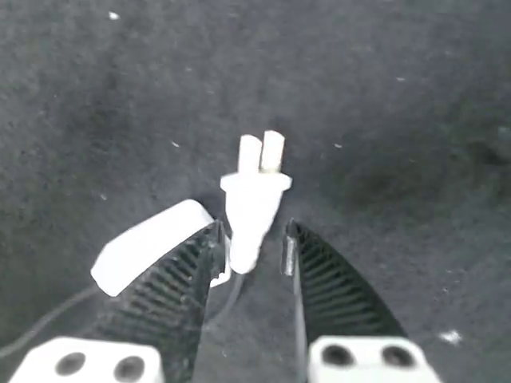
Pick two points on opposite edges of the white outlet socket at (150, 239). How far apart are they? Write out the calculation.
Actual span ≈ 5.3 cm
Edge pixels: (96, 281), (198, 203)
Span in pixels = √((198 - 96)² + (281 - 203)²) = 128 px
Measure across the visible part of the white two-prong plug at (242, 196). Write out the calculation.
Actual span ≈ 2.3 cm
Edge pixels: (220, 186), (276, 211)
Span in pixels = √((276 - 220)² + (211 - 186)²) = 61 px
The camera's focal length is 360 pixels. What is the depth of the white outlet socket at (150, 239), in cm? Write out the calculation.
Distance = focal length × actual span / span in pixels = 360 × 5.3 / 128 = 14.9 cm
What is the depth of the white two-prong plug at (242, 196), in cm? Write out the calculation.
Distance = focal length × actual span / span in pixels = 360 × 2.3 / 61 = 13.6 cm
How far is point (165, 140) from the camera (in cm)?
12.9
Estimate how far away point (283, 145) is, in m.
0.128
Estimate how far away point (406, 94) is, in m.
0.116
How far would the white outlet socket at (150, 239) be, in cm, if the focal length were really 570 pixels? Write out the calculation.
Distance = focal length × actual span / span in pixels = 570 × 5.3 / 128 = 23.6 cm
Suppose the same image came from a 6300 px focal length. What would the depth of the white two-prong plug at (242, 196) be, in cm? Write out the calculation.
Distance = focal length × actual span / span in pixels = 6300 × 2.3 / 61 = 237.5 cm
